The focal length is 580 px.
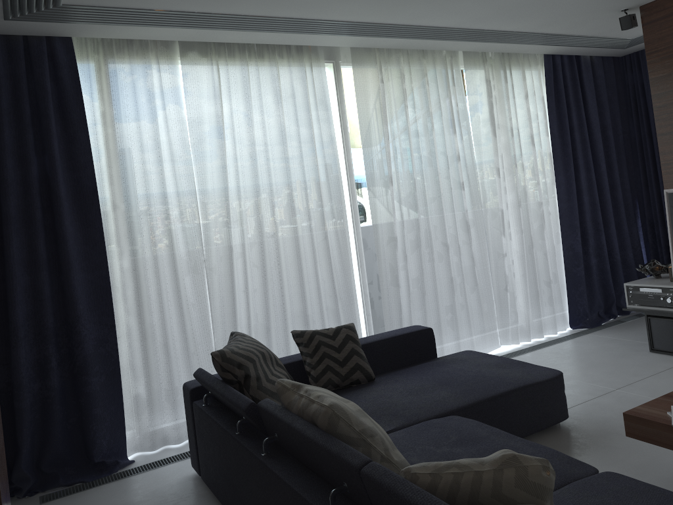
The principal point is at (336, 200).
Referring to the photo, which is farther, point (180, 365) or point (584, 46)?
point (584, 46)

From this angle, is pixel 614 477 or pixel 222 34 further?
pixel 222 34

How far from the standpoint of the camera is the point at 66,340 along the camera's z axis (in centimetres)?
338

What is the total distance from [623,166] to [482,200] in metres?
1.90

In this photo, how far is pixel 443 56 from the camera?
4.82 m

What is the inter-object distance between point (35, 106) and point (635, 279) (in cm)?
542

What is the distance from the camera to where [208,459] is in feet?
9.41

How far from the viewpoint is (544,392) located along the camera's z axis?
10.3ft

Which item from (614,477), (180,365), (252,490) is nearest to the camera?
(614,477)

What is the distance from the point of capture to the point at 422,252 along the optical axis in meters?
4.62

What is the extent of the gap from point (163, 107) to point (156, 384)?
175 centimetres

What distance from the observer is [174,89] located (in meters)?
3.80

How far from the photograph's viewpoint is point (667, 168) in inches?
164

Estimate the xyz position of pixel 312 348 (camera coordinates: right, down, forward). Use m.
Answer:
(-0.14, 0.85, 3.34)

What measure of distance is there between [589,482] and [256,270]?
2.50 meters

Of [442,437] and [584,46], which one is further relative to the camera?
[584,46]

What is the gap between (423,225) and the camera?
464 centimetres

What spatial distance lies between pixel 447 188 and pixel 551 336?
67.2 inches

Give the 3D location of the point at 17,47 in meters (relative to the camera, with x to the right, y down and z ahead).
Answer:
(-1.83, -0.87, 3.32)

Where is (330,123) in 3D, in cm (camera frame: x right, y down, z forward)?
(-4, -57, 434)

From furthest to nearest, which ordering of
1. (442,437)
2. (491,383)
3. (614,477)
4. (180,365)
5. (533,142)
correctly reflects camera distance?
1. (533,142)
2. (180,365)
3. (491,383)
4. (442,437)
5. (614,477)

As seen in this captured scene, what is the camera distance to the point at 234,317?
384 cm

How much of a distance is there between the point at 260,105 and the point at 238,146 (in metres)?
0.33
